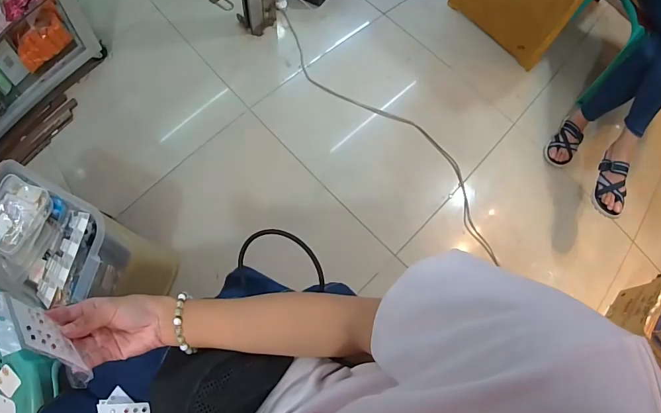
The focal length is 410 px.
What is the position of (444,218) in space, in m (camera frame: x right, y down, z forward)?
(0.313, 0.037, 1.096)

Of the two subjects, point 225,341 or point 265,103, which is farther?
point 265,103

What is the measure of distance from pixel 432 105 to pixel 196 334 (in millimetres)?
1043

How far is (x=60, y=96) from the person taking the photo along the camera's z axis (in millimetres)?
1143

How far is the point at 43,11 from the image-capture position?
1043mm

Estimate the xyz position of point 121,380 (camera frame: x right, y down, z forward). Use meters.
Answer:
(-0.270, 0.230, 0.438)

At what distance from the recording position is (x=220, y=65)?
1245 mm

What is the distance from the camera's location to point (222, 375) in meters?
0.347

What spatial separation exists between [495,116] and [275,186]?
730mm

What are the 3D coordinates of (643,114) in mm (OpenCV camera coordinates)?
(828, -218, 824)

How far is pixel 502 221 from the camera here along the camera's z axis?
110.2 cm

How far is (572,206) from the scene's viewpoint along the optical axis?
1.134 metres

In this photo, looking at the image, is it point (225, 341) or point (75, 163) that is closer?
point (225, 341)

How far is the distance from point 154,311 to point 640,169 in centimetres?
155.7

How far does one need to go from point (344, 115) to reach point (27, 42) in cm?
107.2

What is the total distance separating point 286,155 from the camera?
3.699ft

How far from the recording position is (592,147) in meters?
1.195

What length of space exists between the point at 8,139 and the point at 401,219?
4.339 feet

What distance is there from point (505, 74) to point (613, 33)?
78.1cm

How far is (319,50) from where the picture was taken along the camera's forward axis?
4.139 feet
